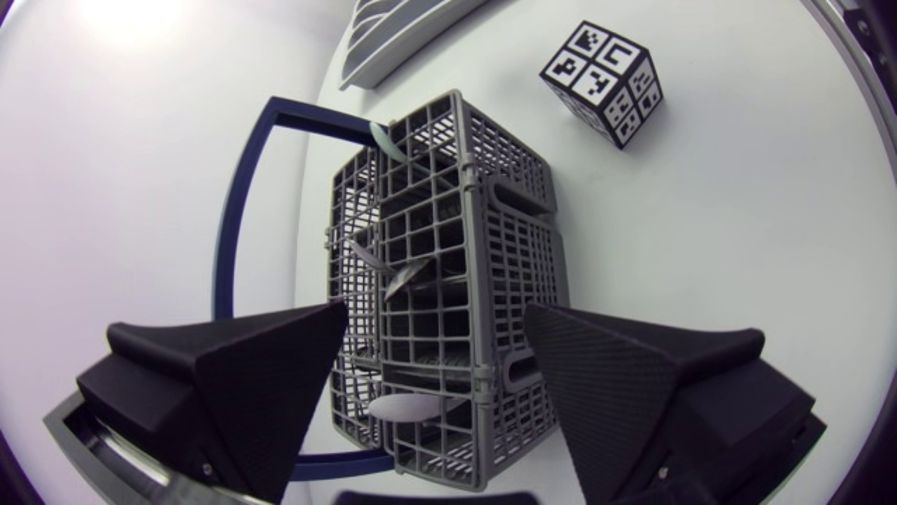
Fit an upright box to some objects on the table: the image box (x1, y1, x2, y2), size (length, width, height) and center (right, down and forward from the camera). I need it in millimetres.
- black and white marker cube: [541, 21, 663, 149]; [70, 61, 61]; [118, -115, 188] mm

